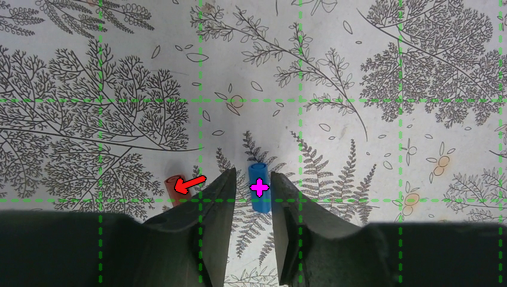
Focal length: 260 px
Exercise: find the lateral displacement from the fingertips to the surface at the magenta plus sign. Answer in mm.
right 5 mm
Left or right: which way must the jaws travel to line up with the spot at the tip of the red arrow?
left
